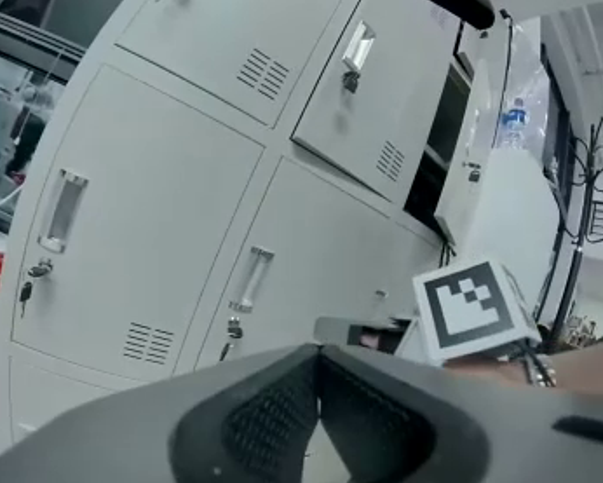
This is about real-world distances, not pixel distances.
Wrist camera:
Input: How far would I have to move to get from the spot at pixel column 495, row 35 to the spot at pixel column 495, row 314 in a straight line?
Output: ~99.7cm
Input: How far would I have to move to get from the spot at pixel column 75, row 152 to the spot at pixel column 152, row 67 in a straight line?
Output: ~15.1cm
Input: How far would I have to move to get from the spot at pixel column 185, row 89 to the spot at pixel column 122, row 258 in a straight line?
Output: ~24.7cm
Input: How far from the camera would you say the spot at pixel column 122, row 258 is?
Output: ~32.5cm
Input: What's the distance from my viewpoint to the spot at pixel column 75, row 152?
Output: ~27.0cm
